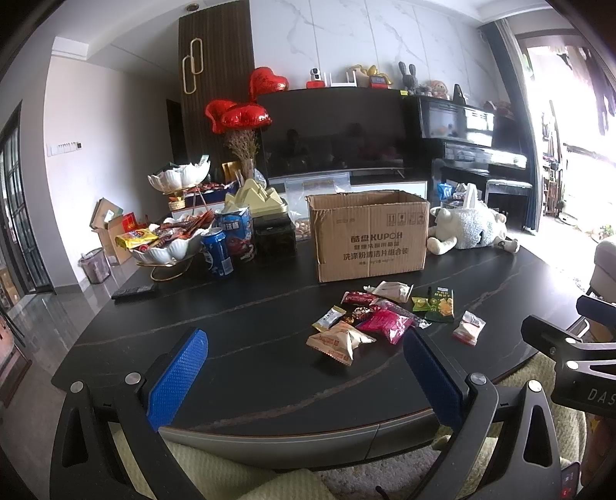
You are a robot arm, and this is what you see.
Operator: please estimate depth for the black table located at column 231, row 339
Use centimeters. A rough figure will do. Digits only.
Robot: 36
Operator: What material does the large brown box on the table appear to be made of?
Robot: The box appears to be made of cardboard.
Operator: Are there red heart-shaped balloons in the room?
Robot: Yes, there are.
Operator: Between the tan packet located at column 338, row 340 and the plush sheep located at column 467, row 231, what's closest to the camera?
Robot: tan packet
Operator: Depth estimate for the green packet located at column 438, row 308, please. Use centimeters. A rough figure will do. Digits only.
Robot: 35
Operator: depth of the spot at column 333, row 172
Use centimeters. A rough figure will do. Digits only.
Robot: 182
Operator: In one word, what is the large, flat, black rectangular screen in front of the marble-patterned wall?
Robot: Television
